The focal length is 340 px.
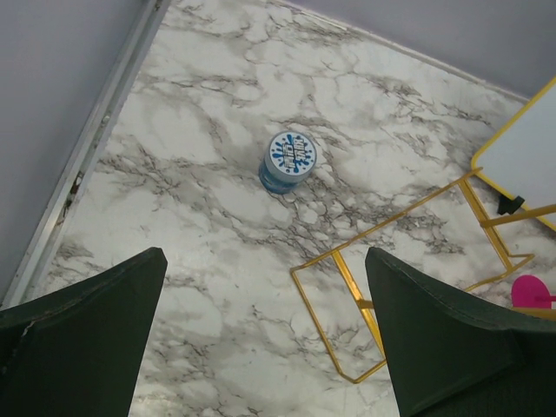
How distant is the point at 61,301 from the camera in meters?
0.086

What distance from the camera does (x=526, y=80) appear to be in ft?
2.036

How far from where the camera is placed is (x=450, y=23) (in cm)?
55.1

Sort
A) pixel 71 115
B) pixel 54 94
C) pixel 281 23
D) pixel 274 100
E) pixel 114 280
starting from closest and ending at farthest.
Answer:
pixel 114 280 → pixel 54 94 → pixel 71 115 → pixel 274 100 → pixel 281 23

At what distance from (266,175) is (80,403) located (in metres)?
0.381

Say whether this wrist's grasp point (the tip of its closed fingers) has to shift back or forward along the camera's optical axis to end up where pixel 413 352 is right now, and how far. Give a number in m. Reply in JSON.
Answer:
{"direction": "back", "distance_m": 0.051}

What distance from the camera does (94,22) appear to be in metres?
0.427

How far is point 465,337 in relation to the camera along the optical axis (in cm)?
7.1

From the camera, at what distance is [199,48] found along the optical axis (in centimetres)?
51.5

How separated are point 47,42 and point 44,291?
27.5cm

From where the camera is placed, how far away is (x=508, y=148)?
0.513 m

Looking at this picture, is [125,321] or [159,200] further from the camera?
[159,200]

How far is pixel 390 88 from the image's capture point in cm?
57.8

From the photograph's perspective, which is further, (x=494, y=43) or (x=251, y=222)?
(x=494, y=43)

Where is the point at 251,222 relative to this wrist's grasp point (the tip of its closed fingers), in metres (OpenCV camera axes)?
(-0.033, -0.005, 0.317)

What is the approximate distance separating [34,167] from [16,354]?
40.6cm

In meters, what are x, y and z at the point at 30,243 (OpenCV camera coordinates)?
(-0.307, 0.038, 0.413)

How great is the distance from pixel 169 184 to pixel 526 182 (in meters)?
0.539

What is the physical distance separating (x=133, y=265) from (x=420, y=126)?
22.05 inches

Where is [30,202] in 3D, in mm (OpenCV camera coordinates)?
(-298, -12, 401)

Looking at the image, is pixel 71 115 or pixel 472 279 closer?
pixel 71 115

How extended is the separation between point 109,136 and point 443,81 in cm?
56.3

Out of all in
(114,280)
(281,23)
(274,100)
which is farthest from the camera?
(281,23)

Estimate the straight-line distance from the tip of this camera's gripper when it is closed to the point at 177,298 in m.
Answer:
0.310

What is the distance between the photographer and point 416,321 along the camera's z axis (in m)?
0.096

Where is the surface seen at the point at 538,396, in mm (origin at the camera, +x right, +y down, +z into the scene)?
(43, 30, 56)

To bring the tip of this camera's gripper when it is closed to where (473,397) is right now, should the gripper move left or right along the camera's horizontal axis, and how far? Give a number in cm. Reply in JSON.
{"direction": "right", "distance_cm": 4.7}
